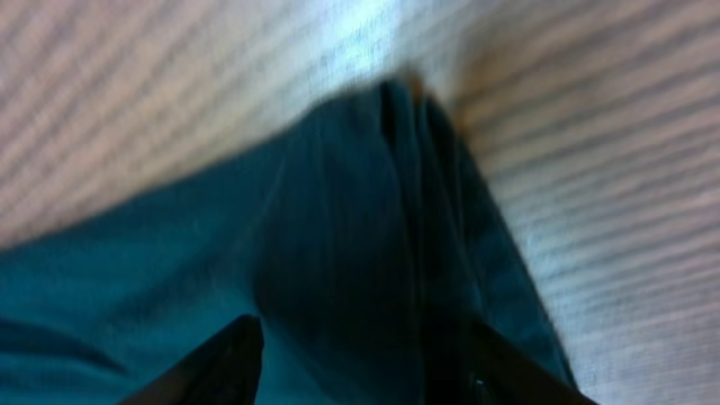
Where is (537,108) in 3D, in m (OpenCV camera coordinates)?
(0.051, -0.026, 0.103)

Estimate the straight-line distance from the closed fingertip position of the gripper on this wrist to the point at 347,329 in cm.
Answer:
4.9

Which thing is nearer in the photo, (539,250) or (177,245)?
(539,250)

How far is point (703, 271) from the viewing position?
4.38 inches

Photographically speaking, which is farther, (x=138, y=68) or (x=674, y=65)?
(x=138, y=68)

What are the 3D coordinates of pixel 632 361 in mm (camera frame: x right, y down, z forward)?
(98, 57, 128)

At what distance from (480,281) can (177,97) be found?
0.398 ft

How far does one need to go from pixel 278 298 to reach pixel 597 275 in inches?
4.44

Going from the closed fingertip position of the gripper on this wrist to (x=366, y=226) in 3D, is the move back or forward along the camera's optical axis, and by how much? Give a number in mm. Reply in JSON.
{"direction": "forward", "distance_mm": 29}

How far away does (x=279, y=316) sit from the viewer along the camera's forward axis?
14.4 cm

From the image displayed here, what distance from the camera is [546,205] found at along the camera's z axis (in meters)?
0.11

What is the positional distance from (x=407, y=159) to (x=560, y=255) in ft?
0.20

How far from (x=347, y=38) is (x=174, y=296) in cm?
12.9

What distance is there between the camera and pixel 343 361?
14.7 centimetres

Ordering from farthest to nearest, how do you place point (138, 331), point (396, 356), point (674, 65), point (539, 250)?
1. point (138, 331)
2. point (396, 356)
3. point (539, 250)
4. point (674, 65)

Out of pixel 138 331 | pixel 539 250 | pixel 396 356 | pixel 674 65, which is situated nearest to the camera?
pixel 674 65

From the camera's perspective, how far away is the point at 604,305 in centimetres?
12.2

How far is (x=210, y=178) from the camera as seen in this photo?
0.13m

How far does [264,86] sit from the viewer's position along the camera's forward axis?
0.12 meters

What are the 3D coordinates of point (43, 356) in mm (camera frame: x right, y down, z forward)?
(-171, 85, 197)

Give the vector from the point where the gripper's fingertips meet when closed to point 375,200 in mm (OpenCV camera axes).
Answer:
(6, -35, 25)

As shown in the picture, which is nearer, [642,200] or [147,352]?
[642,200]

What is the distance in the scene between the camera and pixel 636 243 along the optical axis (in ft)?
0.37

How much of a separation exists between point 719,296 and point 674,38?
0.08 m

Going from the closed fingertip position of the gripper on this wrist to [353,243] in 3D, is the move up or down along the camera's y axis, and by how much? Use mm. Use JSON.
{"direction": "up", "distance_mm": 20}

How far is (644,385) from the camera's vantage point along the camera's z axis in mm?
131

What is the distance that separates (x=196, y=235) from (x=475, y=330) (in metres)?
0.11
